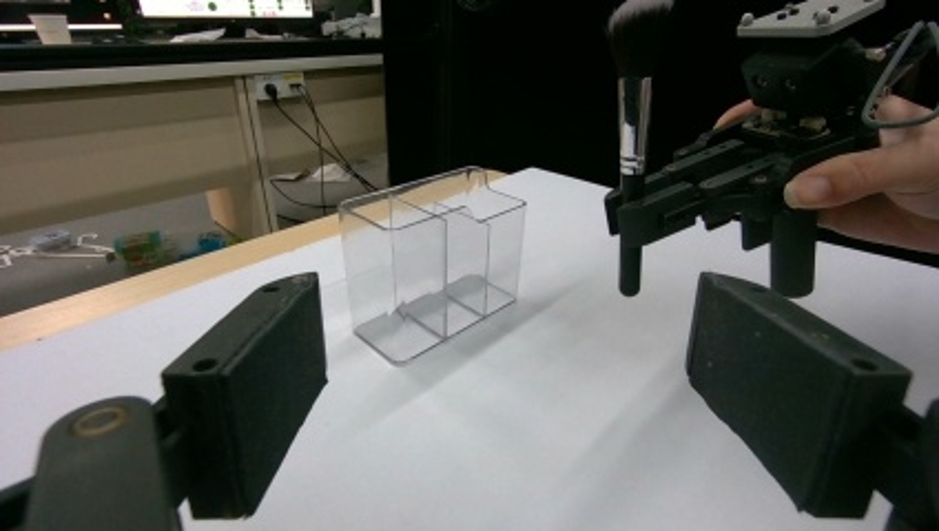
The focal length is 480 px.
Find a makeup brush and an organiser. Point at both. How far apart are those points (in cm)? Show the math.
Makeup brush: pixel (641, 43), depth ~ 20.9 cm
Organiser: pixel (435, 228), depth ~ 29.9 cm
Gap across the image ~ 12.2 cm
Depth gap = 29.9 - 20.9 = 9.0 cm
Distance = sqrt(gap across the image**2 + depth gap**2) = sqrt(12.2**2 + 9.0**2) = 15.2 cm
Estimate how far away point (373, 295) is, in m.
0.317
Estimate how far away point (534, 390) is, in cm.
31.0
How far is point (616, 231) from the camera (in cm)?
26.1
